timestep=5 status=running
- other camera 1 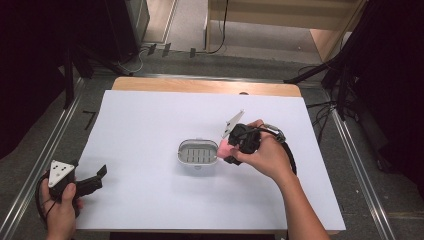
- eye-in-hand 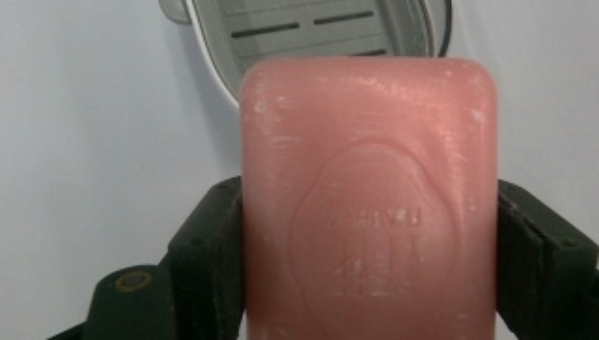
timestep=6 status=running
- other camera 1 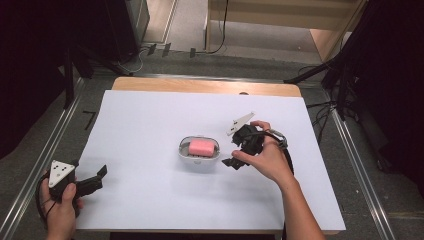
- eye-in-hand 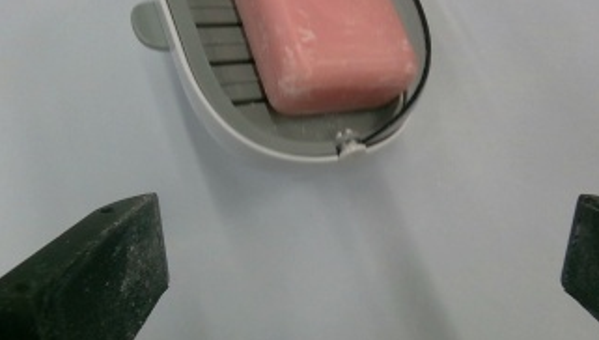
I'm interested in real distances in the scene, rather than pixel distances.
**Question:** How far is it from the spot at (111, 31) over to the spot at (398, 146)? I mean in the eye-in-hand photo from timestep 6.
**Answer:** 15.4 cm

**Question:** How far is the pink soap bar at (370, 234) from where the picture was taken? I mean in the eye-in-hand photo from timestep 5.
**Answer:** 7.7 cm

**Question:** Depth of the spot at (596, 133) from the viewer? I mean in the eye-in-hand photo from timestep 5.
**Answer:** 17.4 cm

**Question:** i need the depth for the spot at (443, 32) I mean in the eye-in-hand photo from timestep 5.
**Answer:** 18.1 cm

